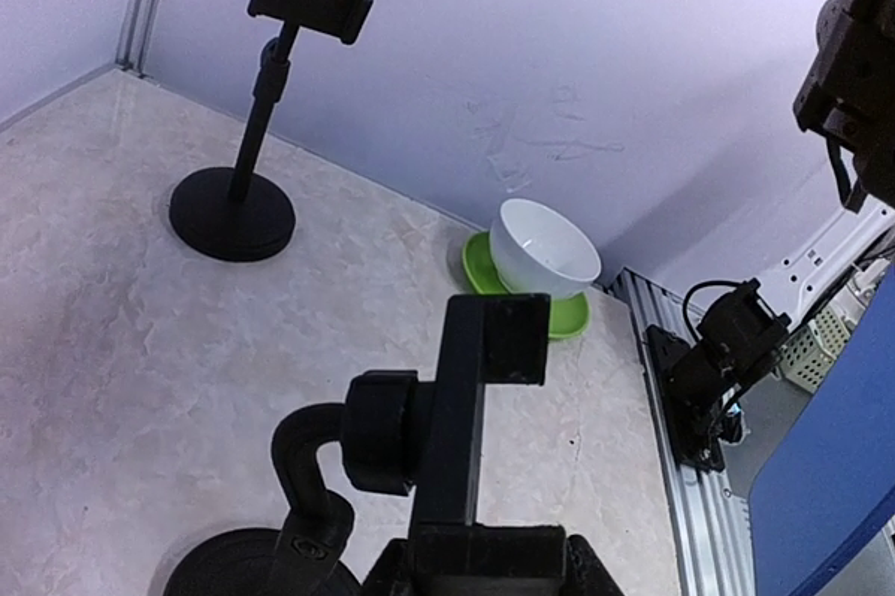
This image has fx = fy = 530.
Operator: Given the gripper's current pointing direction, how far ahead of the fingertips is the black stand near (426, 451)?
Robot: 10 mm
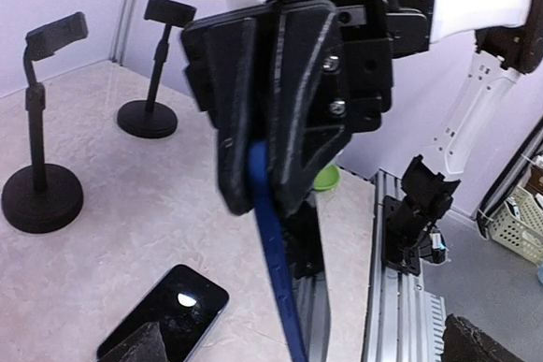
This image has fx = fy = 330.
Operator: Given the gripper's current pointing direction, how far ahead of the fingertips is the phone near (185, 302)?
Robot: 156 mm
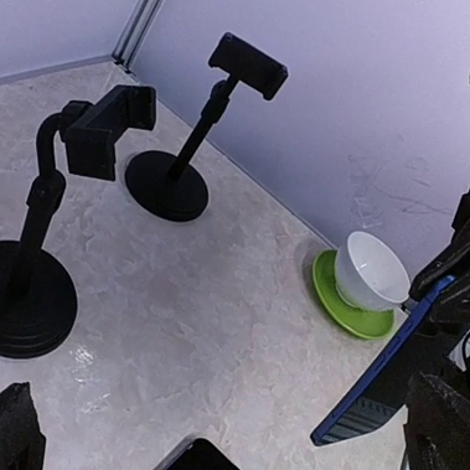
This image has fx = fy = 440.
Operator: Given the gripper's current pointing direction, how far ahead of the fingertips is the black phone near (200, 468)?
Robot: 117 mm
